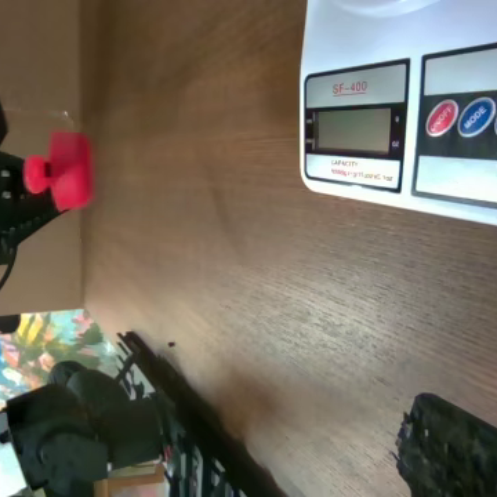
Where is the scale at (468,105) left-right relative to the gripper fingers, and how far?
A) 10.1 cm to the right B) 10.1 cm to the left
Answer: A) 10.1 cm to the right
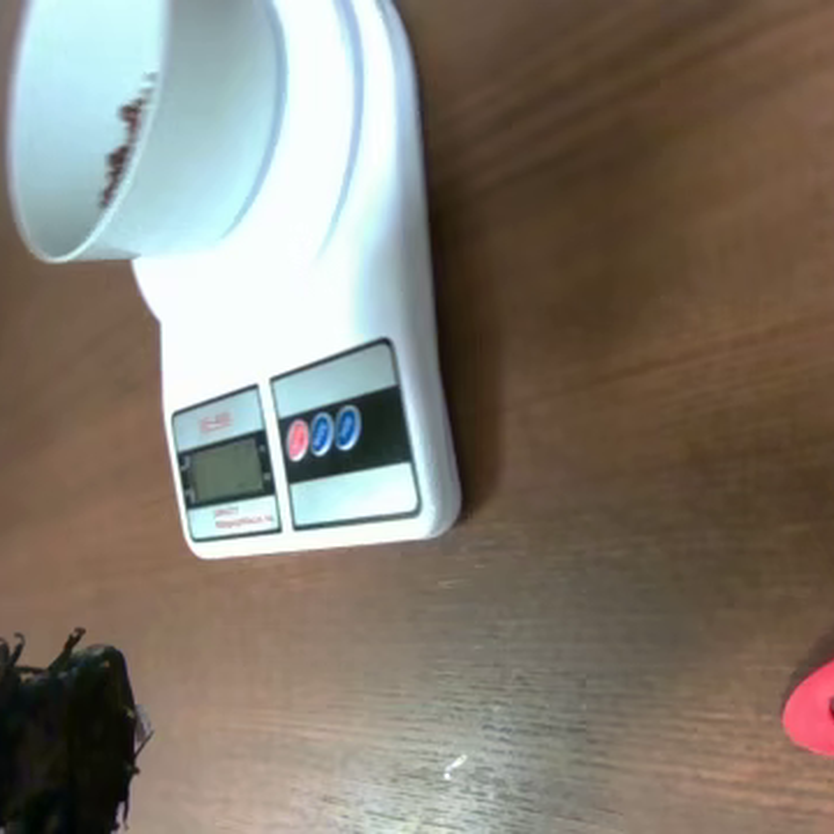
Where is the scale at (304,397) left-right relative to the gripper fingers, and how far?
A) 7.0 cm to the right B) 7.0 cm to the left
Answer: B) 7.0 cm to the left
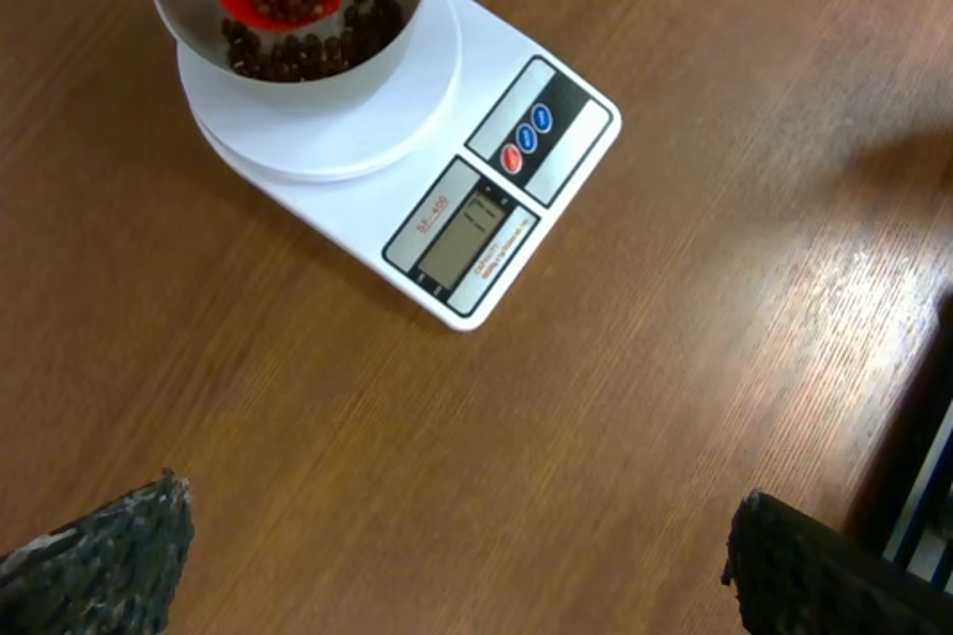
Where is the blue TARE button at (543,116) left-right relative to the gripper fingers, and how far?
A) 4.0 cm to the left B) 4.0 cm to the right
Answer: B) 4.0 cm to the right
